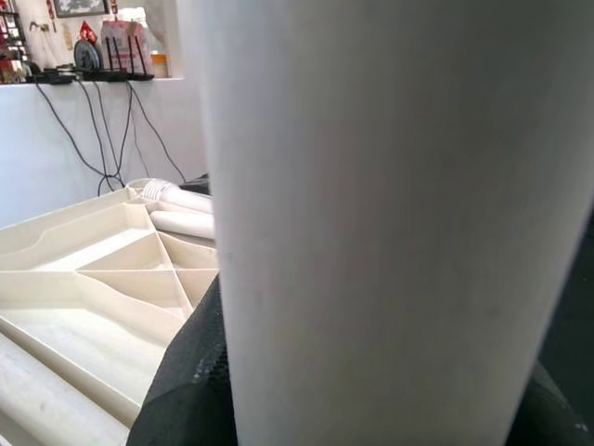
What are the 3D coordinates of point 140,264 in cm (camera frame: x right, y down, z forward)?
(-16.6, 4.4, 38.5)

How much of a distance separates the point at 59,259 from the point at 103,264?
0.309ft

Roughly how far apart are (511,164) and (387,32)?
0.80 inches

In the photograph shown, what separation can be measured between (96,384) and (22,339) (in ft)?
0.29

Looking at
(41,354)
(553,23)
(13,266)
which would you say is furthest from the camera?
(13,266)

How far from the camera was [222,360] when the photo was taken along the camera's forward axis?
0.205ft

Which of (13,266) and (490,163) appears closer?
(490,163)

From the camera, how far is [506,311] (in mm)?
51

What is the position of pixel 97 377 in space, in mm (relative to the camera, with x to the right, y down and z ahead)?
(-132, 101, 241)

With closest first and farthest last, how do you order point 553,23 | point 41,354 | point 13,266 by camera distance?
point 553,23 < point 41,354 < point 13,266

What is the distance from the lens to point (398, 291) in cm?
4.8

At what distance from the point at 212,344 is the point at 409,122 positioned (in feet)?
0.16

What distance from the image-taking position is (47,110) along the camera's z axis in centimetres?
94.3

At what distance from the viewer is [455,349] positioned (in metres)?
0.05

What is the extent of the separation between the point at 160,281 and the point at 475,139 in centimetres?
33.1

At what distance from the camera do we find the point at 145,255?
0.39 meters

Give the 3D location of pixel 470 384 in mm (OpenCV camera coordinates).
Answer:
(25, 24, 55)

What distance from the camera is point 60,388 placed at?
0.22m

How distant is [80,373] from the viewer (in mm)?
240

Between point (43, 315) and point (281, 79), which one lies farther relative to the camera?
point (43, 315)

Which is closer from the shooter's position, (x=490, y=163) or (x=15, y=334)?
(x=490, y=163)

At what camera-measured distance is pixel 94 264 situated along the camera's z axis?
1.191ft

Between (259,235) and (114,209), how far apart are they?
1.702 ft
